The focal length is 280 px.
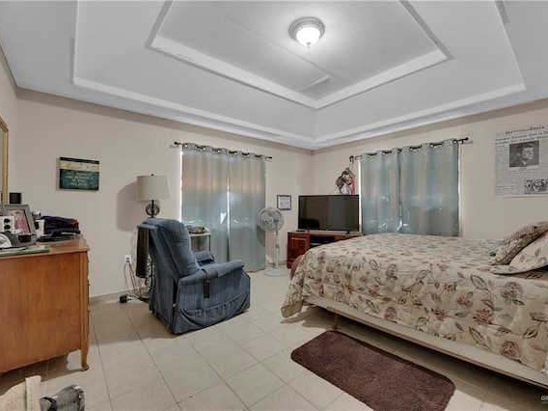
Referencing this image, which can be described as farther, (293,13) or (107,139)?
(107,139)

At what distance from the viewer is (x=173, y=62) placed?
2751mm

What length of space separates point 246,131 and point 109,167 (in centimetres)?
196

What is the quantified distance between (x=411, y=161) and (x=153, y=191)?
352cm

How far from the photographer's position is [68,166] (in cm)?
311

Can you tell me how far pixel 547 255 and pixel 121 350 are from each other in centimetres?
294

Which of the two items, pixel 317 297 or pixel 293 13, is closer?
pixel 293 13

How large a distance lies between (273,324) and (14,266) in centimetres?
194

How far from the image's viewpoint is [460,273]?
1.77 metres

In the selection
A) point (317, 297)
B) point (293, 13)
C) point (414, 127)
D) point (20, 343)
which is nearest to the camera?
point (20, 343)

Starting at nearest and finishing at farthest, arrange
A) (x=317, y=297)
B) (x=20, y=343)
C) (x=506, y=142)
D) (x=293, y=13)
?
(x=20, y=343), (x=293, y=13), (x=317, y=297), (x=506, y=142)

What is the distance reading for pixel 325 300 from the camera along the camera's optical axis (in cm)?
257

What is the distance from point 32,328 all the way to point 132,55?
7.49ft

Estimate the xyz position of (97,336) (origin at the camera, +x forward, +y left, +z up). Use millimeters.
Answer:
(2458, 1502, -1121)

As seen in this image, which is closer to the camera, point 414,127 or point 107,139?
point 107,139

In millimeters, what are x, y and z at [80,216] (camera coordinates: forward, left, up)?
(3194, 2140, -123)

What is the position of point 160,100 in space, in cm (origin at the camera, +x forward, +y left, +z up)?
(336, 134, 124)

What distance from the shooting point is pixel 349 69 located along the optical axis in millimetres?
2969

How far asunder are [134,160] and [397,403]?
3.58m

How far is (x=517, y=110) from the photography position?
312 centimetres

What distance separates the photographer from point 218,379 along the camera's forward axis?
6.05 feet

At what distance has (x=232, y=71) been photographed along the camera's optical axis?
2.95 m

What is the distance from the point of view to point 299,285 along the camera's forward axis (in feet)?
8.89
